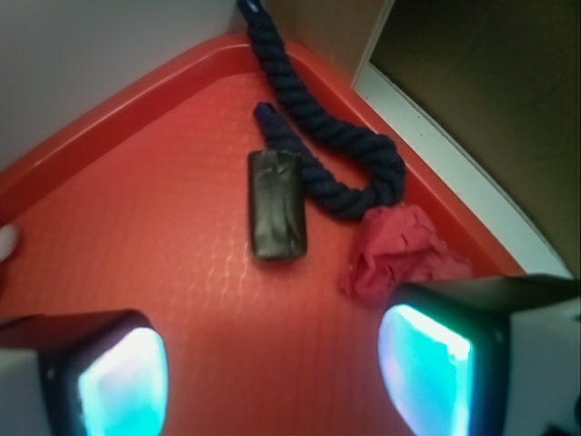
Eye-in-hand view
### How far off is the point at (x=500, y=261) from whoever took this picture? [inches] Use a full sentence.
The point at (x=500, y=261) is at a depth of 5.9 in.

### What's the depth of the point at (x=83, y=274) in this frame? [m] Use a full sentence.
In this image, the depth of the point at (x=83, y=274) is roughly 0.154 m.

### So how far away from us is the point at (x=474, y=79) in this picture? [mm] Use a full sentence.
Seen from the camera, the point at (x=474, y=79) lies at a depth of 156 mm.

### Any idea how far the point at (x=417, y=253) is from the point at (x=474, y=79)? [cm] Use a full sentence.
A string stretched from the point at (x=417, y=253) to the point at (x=474, y=79) would measure 10.7 cm.

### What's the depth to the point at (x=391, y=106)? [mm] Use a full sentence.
Measured from the camera, the point at (x=391, y=106) is 196 mm away.

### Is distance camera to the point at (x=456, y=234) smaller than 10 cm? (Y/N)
N

